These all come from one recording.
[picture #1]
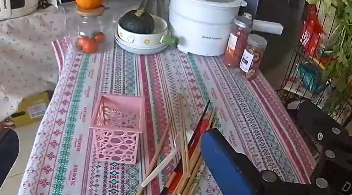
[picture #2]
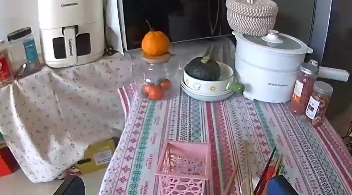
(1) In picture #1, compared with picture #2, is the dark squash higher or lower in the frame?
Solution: higher
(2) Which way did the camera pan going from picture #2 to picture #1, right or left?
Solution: right
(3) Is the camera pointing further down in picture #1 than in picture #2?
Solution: yes
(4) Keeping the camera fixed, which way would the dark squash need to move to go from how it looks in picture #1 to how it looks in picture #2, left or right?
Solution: right
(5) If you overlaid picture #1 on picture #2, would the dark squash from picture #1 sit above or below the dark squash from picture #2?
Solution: above
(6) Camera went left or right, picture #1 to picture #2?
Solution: left
